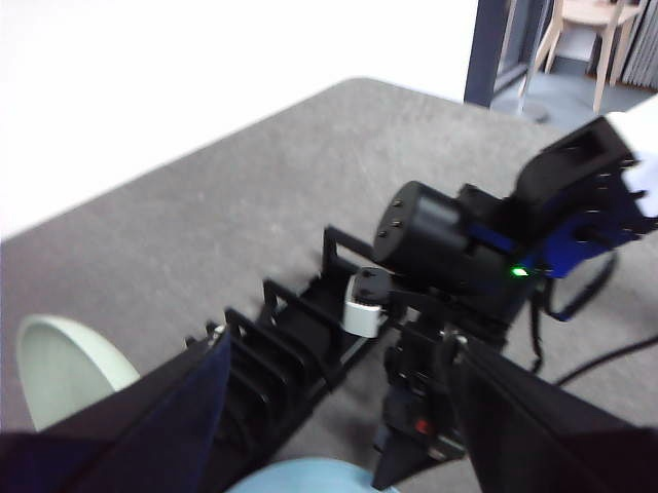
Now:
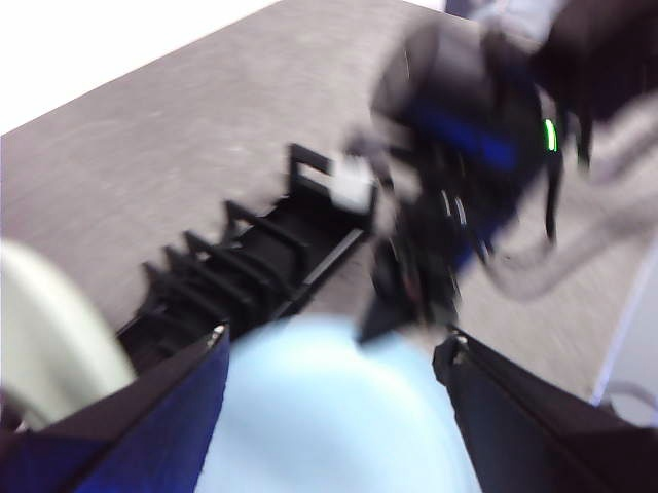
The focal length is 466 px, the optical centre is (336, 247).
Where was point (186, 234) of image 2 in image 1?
[228, 311]
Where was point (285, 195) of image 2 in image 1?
[319, 274]
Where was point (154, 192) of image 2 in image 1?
[197, 268]
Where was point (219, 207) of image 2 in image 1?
[257, 284]
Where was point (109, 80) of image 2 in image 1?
[160, 164]
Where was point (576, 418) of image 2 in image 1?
on the gripper
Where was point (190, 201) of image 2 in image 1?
[230, 278]
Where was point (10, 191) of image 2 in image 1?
[65, 265]
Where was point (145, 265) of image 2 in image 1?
[186, 337]
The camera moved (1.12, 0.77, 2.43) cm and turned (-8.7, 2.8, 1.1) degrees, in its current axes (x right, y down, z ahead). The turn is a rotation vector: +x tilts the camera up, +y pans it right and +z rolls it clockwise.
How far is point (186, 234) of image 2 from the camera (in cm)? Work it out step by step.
Match in image 1: (228, 311)
Lens distortion: small
With the camera's turn undone = (228, 311) rotated by (8.7, -2.8, -1.1) degrees = (205, 242)
Parallax in x = 205 - 186 = 19 px
Pixels from centre = 205 - 336 = -131 px
Depth = (focal length × move right - pixels from centre × move ahead) / parallax = (466 × 1.12 - (-131) × 2.43) / 19 = (521.92 - (-318.33)) / 19 = 840.25 / 19 = 44.2 cm
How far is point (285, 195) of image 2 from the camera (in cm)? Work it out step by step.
Match in image 1: (319, 274)
Lens distortion: small
With the camera's turn undone = (319, 274) rotated by (8.7, -2.8, -1.1) degrees = (296, 204)
Parallax in x = 296 - 285 = 11 px
Pixels from centre = 296 - 336 = -40 px
Depth = (focal length × move right - pixels from centre × move ahead) / parallax = (466 × 1.12 - (-40) × 2.43) / 11 = (521.92 - (-97.2)) / 11 = 619.12 / 11 = 56.3 cm
